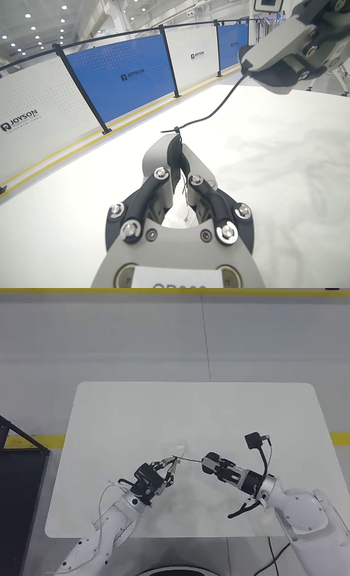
which farther the spot at pixel (154, 80) vs the white flat worktop near (273, 177):
The spot at pixel (154, 80).
closer to camera (the spot at pixel (85, 121) vs the spot at pixel (58, 80)):
The spot at pixel (58, 80).
the spot at pixel (98, 161) depth:
0.37 metres.
depth offset the spot at pixel (175, 68) relative to the spot at pixel (300, 204):
2.22 metres.
sensor-to-spot at pixel (118, 4) distance:
2.99 metres.
